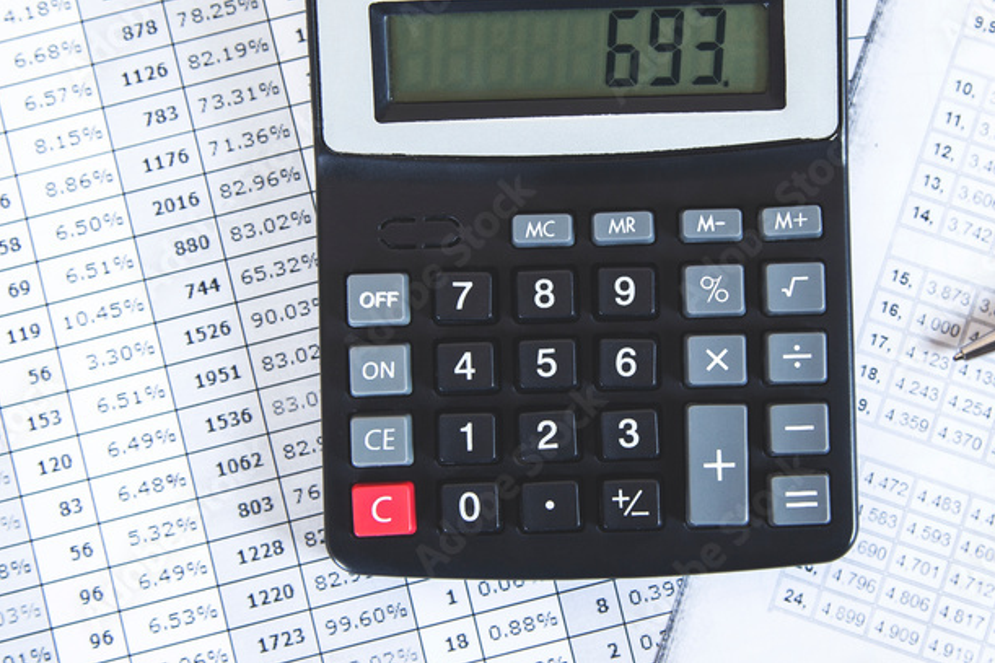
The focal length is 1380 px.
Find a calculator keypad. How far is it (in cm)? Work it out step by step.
Location: (598, 395)
Edges: (329, 424), (847, 360)
Apparent size = √((847 − 329)² + (424 − 360)²) = 522 px
True size ≈ 10.7 cm
Distance = focal length × true size ÷ apparent size = 1380 × 10.7 ÷ 522 = 28.3 cm
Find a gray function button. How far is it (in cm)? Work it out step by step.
Location: (717, 465)
Edges: (715, 525), (717, 404)
Apparent size = √((717 − 715)² + (525 − 404)²) = 121 px
True size ≈ 2.5 cm
Distance = focal length × true size ÷ apparent size = 1380 × 2.5 ÷ 121 = 28.5 cm
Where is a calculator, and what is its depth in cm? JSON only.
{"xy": [580, 227], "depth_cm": 28.6}
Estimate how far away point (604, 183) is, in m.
0.286
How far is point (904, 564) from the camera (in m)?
0.311
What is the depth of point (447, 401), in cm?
28.4
